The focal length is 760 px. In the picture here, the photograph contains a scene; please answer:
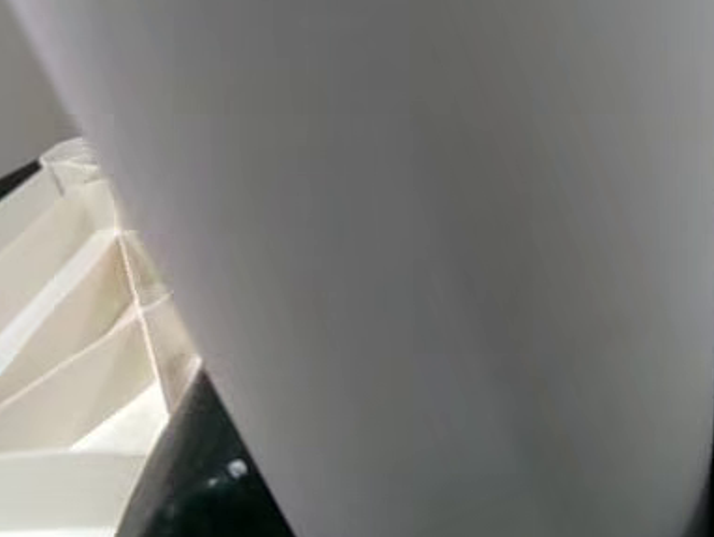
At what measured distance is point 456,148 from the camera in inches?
1.81

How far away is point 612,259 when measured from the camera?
53 millimetres

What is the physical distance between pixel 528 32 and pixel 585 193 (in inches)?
0.48

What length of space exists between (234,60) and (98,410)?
0.291m

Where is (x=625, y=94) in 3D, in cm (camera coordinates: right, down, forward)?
(1.7, -1.1, 4.7)

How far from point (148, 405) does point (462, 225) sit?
28.8 cm

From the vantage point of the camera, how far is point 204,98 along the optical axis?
0.046 m

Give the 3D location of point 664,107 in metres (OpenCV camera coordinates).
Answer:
(0.021, -0.011, 0.049)

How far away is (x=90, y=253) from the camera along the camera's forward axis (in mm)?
429

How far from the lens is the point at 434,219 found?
0.049 m

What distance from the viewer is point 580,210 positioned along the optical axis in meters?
0.050

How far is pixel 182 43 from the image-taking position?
0.145ft

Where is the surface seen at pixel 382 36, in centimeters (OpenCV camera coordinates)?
(0.1, -1.3, 4.2)

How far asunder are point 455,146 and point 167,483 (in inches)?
1.48

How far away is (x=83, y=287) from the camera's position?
0.390 metres

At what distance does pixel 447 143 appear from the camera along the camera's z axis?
0.046 meters

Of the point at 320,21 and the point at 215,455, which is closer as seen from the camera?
the point at 320,21

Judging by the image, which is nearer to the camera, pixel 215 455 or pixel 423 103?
pixel 423 103

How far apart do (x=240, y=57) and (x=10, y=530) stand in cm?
26.0
